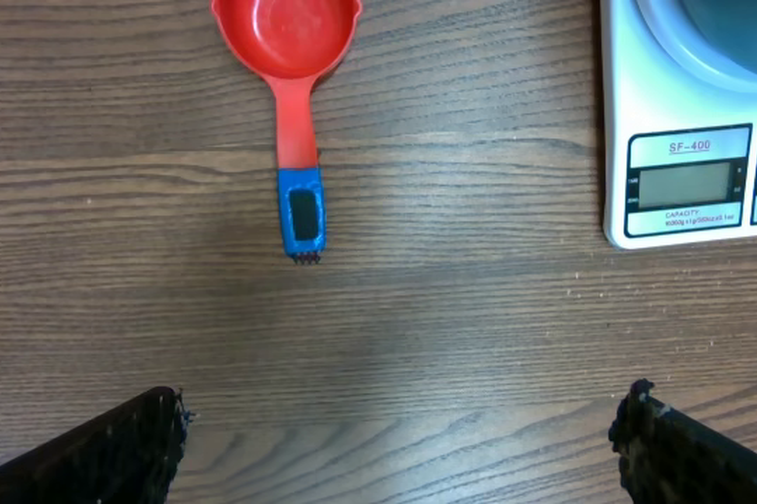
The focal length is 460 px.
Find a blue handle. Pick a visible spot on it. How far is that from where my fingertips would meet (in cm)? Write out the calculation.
Where the fingertips would meet: pixel (402, 414), depth ~ 9.5 cm
Blue handle: pixel (300, 189), depth ~ 23.1 cm
Ahead = object depth - fingertip depth = 23.1 - 9.5 = 13.6 cm
Right of the fingertips ~ -5.3 cm
Down from the fingertips ~ -6.6 cm
Total distance = sqrt(ahead**2 + right**2 + down**2) = sqrt(13.6**2 + (-5.3)**2 + (-6.6)**2) = 16.0 cm
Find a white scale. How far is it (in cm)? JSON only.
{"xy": [731, 142], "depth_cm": 23.8}
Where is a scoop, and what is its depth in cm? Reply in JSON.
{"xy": [288, 35], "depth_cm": 23.0}
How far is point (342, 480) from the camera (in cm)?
27.2
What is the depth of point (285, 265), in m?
0.252
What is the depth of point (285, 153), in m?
0.225
